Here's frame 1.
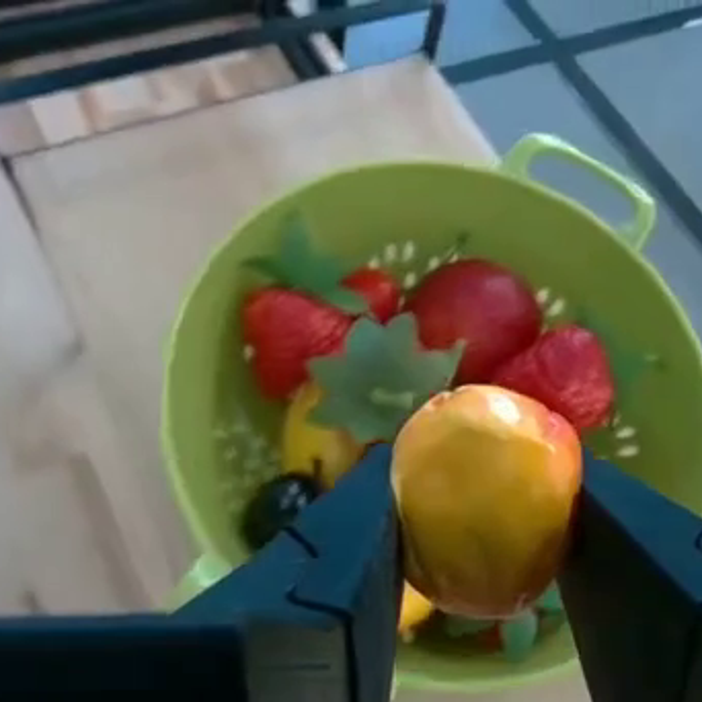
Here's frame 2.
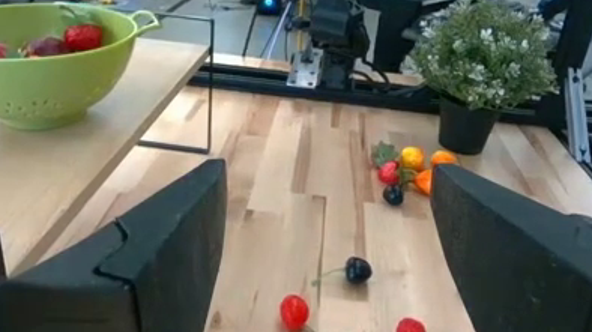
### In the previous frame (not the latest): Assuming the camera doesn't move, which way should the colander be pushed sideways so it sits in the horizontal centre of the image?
left

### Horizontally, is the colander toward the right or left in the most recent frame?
left

